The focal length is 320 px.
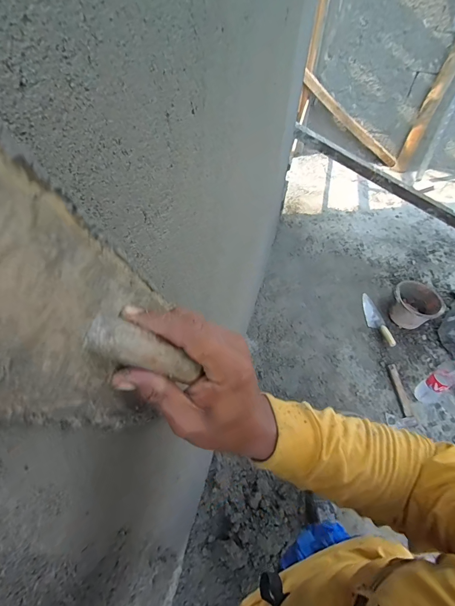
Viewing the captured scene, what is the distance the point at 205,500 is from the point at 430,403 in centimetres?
107.0

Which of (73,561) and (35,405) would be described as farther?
(73,561)

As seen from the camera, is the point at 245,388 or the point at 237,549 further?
the point at 237,549

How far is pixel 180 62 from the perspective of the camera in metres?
0.229

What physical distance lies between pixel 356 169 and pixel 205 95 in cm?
181.3

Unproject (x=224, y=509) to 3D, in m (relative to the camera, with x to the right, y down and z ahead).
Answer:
(-0.010, 0.777, 1.215)

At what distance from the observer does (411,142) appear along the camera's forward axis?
2379 mm

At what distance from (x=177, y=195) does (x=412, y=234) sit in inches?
90.67

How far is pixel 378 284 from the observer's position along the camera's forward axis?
1919 mm

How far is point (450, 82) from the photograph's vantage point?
2.095m

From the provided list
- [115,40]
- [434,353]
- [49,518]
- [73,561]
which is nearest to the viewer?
[115,40]

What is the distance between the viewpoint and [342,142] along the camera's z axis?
252.7cm

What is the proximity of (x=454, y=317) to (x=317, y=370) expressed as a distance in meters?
0.720

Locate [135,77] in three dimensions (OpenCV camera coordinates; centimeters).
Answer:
(-5.1, -12.5, 17.8)

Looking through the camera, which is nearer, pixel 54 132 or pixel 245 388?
pixel 54 132

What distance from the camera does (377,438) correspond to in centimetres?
32.5

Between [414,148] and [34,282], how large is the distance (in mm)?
2931

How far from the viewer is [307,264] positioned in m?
2.019

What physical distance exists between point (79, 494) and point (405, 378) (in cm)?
166.4

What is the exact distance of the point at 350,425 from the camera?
325mm

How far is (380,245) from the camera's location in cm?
210.1

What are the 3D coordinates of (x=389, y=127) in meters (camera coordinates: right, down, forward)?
(1.187, -1.293, 2.369)

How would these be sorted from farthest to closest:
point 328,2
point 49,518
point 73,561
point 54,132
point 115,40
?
point 328,2 → point 73,561 → point 49,518 → point 115,40 → point 54,132
